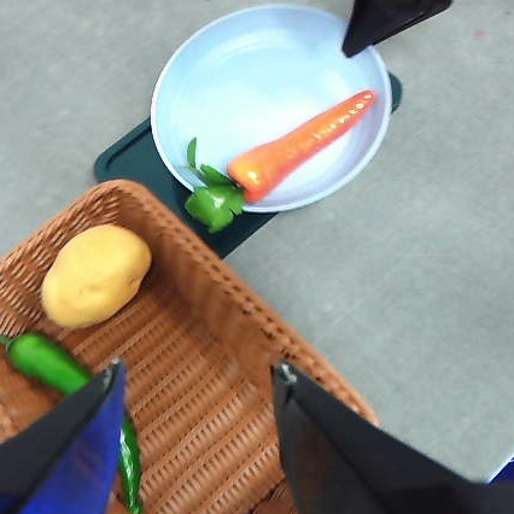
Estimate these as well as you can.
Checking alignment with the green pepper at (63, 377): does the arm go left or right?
Left.

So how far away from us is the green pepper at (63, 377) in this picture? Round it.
About 40 cm.

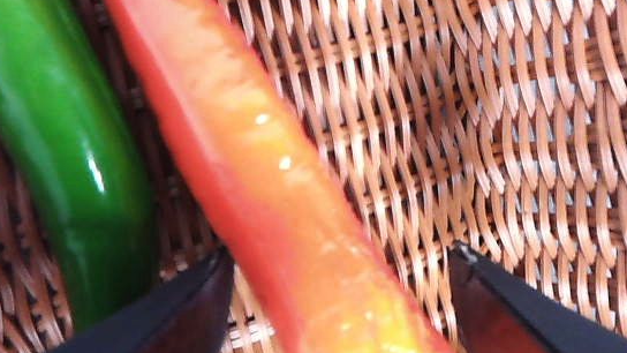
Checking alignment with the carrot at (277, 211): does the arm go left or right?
Left.

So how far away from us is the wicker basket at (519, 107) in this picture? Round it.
About 15 cm.

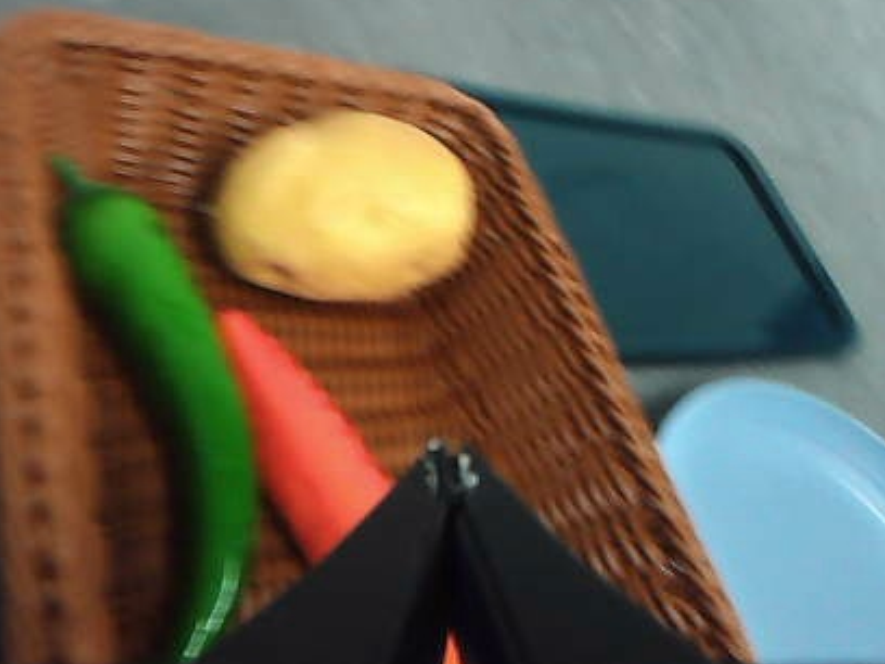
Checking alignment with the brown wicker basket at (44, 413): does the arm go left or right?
Left.

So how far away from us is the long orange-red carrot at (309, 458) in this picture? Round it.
About 28 cm.

